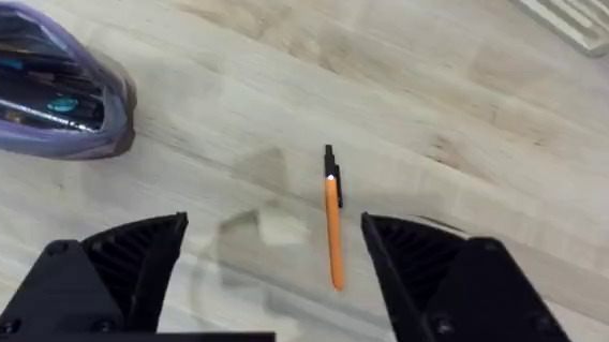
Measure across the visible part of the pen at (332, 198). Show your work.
Actual size ≈ 14.4 cm
Edges: (331, 146), (336, 288)
Size in pixels = sqrt((336 - 331)^2 + (288 - 146)^2) = 142 px
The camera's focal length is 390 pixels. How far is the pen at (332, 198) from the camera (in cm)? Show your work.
Distance = focal length * actual size / size in pixels = 390 * 14.4 / 142 = 39.5 cm
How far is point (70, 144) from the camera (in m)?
0.334
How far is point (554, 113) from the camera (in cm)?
40.8
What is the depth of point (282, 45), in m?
0.403
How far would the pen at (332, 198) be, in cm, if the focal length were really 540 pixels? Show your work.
Distance = focal length * actual size / size in pixels = 540 * 14.4 / 142 = 54.8 cm
